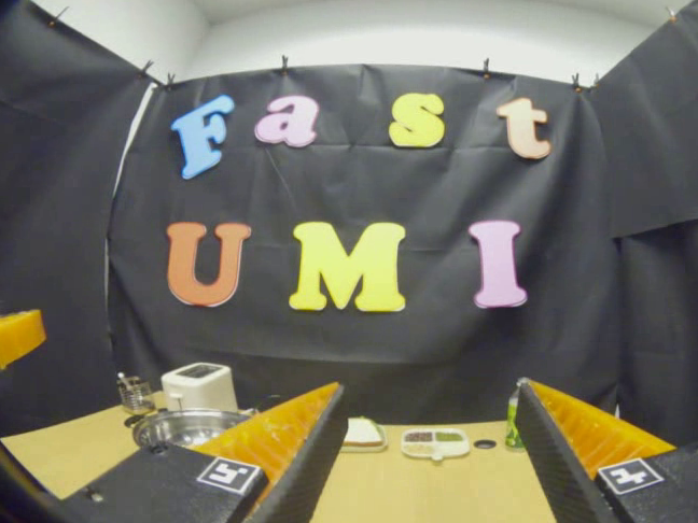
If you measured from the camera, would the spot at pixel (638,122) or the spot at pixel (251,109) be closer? the spot at pixel (638,122)
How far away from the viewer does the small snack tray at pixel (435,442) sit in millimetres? approx. 687 mm
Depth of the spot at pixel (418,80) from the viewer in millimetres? approx. 1216 mm
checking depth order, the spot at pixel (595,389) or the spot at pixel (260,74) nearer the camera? the spot at pixel (595,389)
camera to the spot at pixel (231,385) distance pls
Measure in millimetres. approx. 892 mm
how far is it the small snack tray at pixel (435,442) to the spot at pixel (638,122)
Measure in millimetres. approx. 1305 mm
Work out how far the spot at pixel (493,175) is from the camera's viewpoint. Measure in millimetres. approx. 1069 mm
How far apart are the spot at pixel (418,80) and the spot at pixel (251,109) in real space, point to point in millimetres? approx. 687 mm
